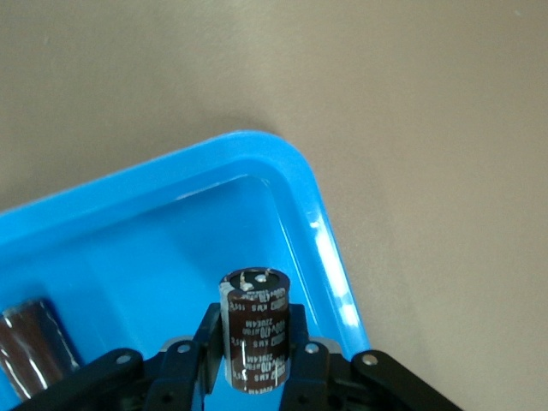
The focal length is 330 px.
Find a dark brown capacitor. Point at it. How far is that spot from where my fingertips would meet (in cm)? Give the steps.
Where the fingertips would meet: pixel (255, 334), depth: about 16.4 cm
Dark brown capacitor: pixel (253, 329), depth: about 13.2 cm
Forward = object depth - fingertip depth = 13.2 - 16.4 = -3.2 cm
Right of the fingertips: about 0.1 cm
Down from the fingertips: about -1.4 cm
Total distance = sqrt(forward^2 + right^2 + down^2) = sqrt((-3.2)^2 + 0.1^2 + (-1.4)^2) = 3.5 cm
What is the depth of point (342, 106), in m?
0.199
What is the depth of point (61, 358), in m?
0.191
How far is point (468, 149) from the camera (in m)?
0.208
